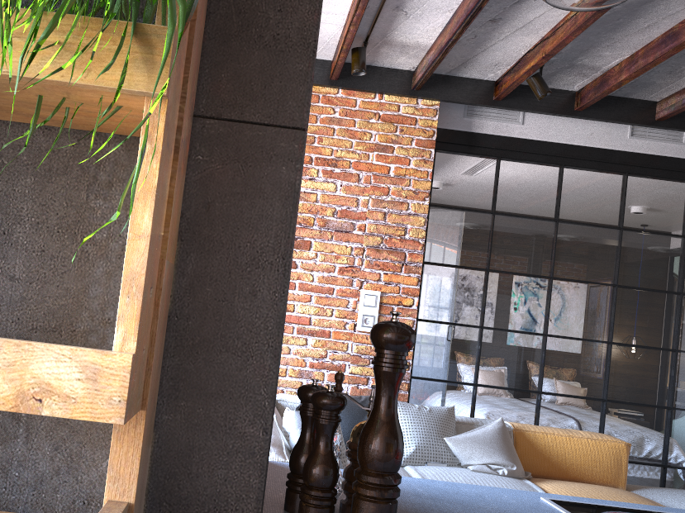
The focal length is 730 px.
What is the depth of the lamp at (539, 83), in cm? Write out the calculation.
Edges: (533, 73), (547, 94)
Physical size ~ 14.4 cm
Apparent size = sqrt((547 - 533)**2 + (94 - 73)**2) = 25 px
Distance = focal length * physical size / apparent size = 730 * 14.4 / 25 = 420.5 cm
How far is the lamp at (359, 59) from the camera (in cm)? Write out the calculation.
Edges: (358, 46), (358, 76)
Physical size ~ 16.8 cm
Apparent size = 76 - 46 = 30 px
Distance = focal length * physical size / apparent size = 730 * 16.8 / 30 = 408.8 cm
